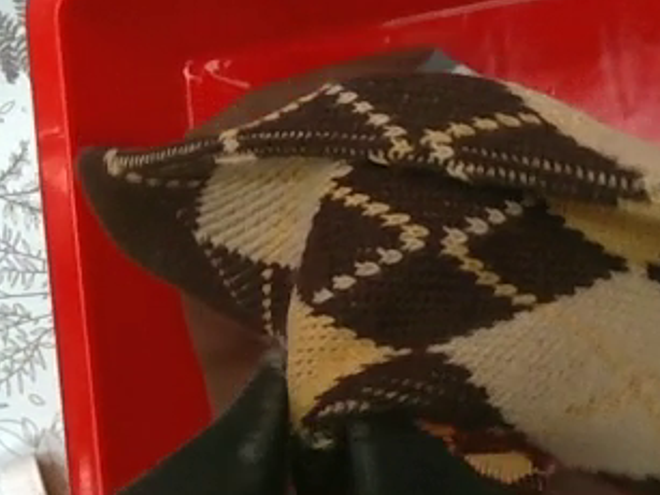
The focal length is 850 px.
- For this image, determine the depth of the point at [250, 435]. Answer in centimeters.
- About 10.3 cm.
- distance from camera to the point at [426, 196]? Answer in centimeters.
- About 12.3 cm.
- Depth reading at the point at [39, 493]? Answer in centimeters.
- About 33.2 cm.
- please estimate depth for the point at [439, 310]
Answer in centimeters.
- About 12.0 cm.
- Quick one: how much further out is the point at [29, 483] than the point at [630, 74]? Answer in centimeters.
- About 4.4 cm.
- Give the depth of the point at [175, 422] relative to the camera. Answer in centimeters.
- About 29.9 cm.
